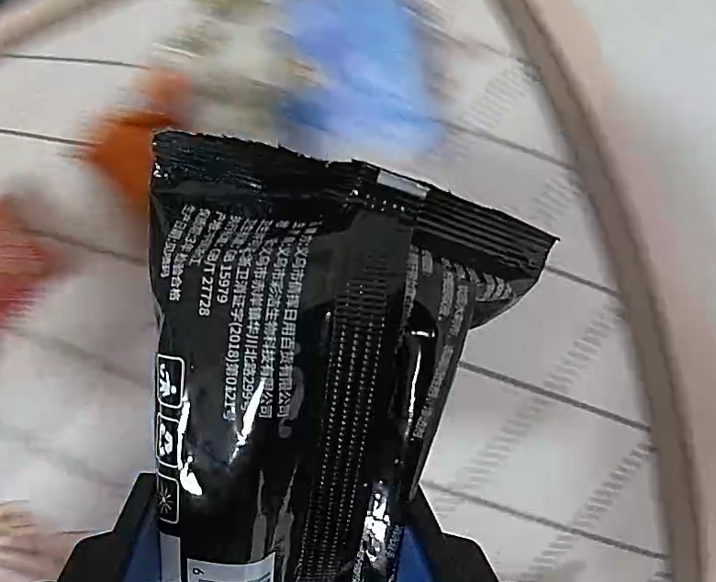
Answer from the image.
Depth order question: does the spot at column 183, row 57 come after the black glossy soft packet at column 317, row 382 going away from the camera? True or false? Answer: True
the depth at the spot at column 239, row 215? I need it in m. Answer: 0.09 m
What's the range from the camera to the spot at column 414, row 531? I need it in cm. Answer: 10 cm
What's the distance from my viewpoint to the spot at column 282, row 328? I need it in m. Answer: 0.09 m
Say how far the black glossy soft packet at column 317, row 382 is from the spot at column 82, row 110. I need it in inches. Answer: 10 in
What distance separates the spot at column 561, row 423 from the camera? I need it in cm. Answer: 22 cm
